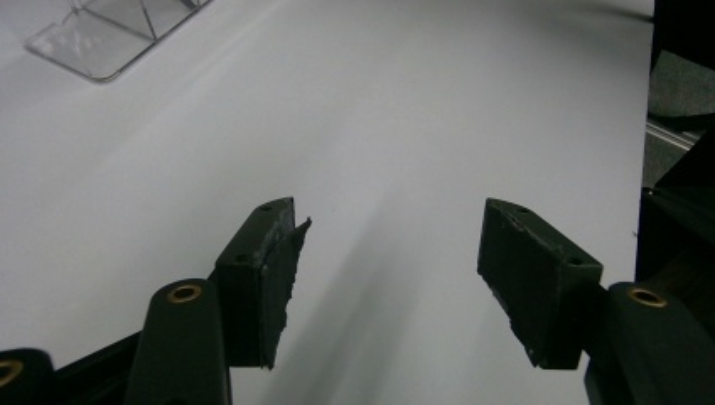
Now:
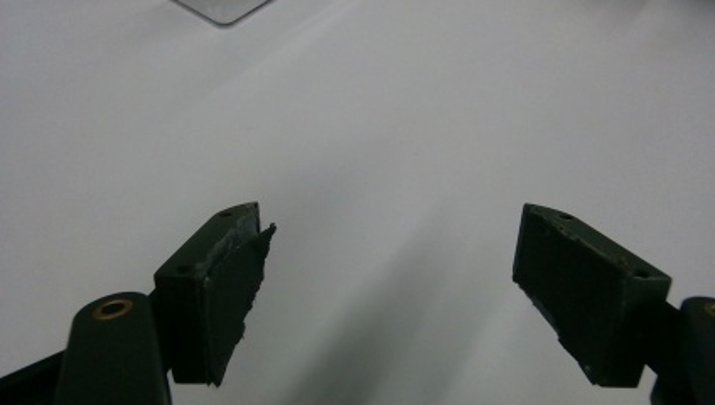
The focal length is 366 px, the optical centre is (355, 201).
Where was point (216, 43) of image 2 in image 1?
[96, 103]
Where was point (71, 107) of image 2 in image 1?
out of view
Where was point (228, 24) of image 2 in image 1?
[108, 78]
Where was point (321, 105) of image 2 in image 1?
[225, 167]
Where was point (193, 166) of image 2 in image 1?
[80, 266]
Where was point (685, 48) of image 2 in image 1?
[580, 57]
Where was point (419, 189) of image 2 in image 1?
[338, 253]
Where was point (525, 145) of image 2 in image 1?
[442, 184]
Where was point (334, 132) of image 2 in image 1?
[242, 198]
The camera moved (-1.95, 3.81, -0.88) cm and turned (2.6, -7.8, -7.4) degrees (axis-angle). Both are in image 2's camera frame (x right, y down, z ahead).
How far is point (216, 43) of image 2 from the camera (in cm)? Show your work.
Same point in image 1: (96, 103)
Lens distortion: small
Without the rotation = (96, 103) rotated by (-2.6, 7.8, 7.4) degrees = (179, 101)
Shift in y = 101 - 43 = 58 px
Pixels from centre = 101 - 201 = -100 px
Depth = (focal length * move down - pixels from centre * move ahead) / shift = (366 * 3.81 - (-100) * (-0.88)) / 58 = (1394.46 - 88) / 58 = 1306.46 / 58 = 22.5 cm
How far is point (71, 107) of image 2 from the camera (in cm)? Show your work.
Same point in image 1: out of view, so can't triangulate
Depth: about 19.0 cm
